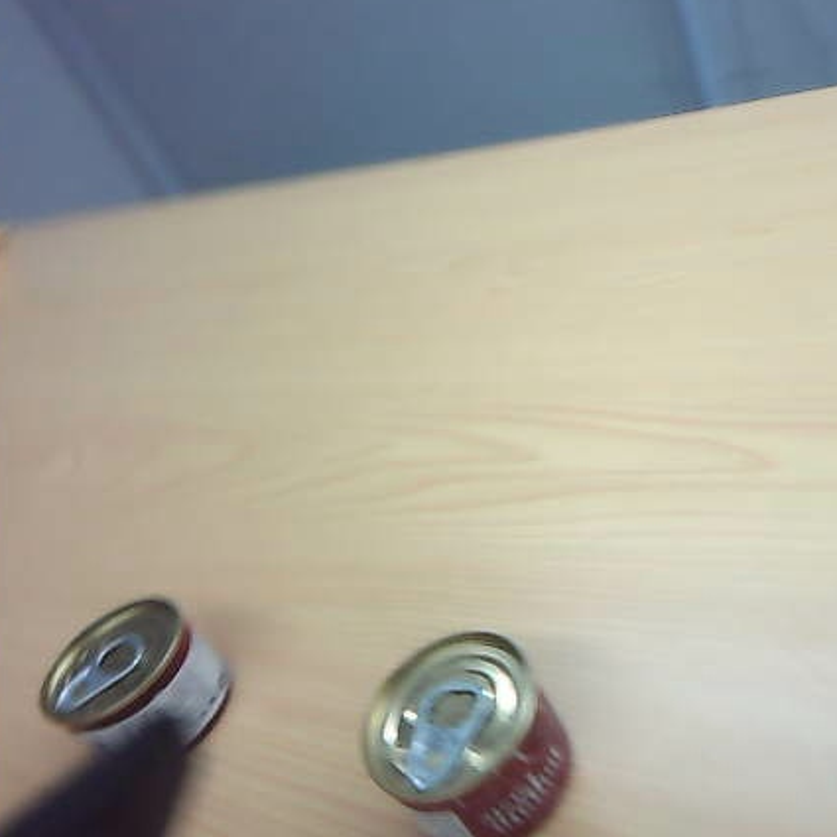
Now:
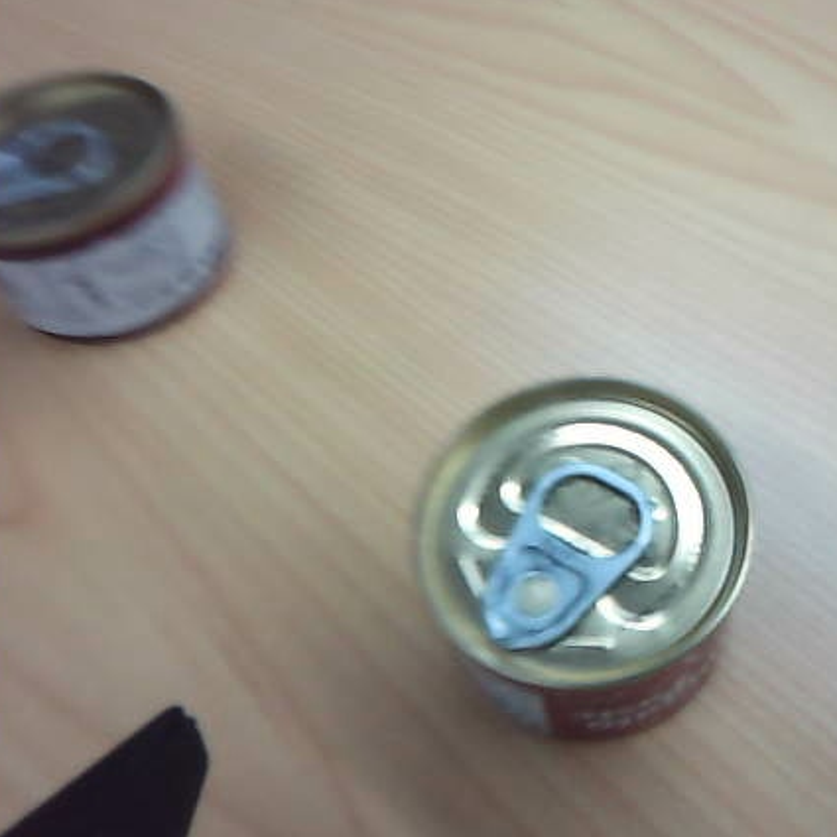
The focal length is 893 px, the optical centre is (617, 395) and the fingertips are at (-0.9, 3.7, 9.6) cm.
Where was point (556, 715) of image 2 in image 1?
[472, 826]
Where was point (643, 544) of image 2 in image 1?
[483, 710]
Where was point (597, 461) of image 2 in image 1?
[450, 682]
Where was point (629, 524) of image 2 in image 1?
[473, 704]
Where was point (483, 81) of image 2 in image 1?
[357, 511]
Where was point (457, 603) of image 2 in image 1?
[393, 778]
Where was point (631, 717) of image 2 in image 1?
[514, 811]
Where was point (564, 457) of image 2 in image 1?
[434, 688]
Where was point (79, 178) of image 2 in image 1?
[132, 665]
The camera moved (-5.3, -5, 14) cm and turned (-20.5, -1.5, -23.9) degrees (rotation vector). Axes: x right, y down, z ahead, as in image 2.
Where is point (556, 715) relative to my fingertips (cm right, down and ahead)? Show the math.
In image 1: (472, 826)
Lens distortion: small
With the camera's turn undone = (472, 826) rotated by (20.5, 1.5, 23.9) degrees = (421, 405)
Parallax in y = 405 − 715 = -310 px
Pixels from centre = 405 − 395 = 10 px
Depth = (focal length × move down − pixels from centre × move ahead) ÷ parallax = (893 × (-5) − 10 × 14) ÷ (-310) = (-4465 − 140) ÷ (-310) = -4605 ÷ (-310) = 14.9 cm
Right of the camera = (x − centre x) × depth ÷ focal length = (556 − 617) × 14.9 ÷ 893 = -1.0 cm
Down from the camera = (y − centre y) × depth ÷ focal length = (715 − 395) × 14.9 ÷ 893 = 5.3 cm
Offset = (right, down, depth) − fingertips = (-1.0, 5.3, 14.9) − (-0.9, 3.7, 9.6) = (-0.1, 1.6, 5.3) cm
Between the fingers? no
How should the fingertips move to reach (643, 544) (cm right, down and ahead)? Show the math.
In image 1: (483, 710)
Lens distortion: small
With the camera's turn undone = (483, 710) rotated by (20.5, 1.5, 23.9) degrees = (466, 315)
Parallax in y = 315 − 544 = -229 px
Pixels from centre = 315 − 395 = -80 px
Depth = (focal length × move down − pixels from centre × move ahead) ÷ parallax = (893 × (-5) − (-80) × 14) ÷ (-229) = (-4465 − (-1120)) ÷ (-229) = -3345 ÷ (-229) = 14.6 cm
Right of the camera = (x − centre x) × depth ÷ focal length = (643 − 617) × 14.6 ÷ 893 = 0.4 cm
Down from the camera = (y − centre y) × depth ÷ focal length = (544 − 395) × 14.6 ÷ 893 = 2.4 cm
Offset = (right, down, depth) − fingertips = (0.4, 2.4, 14.6) − (-0.9, 3.7, 9.6) = (1.3, -1.3, 5.0) cm
Between the fingers? no
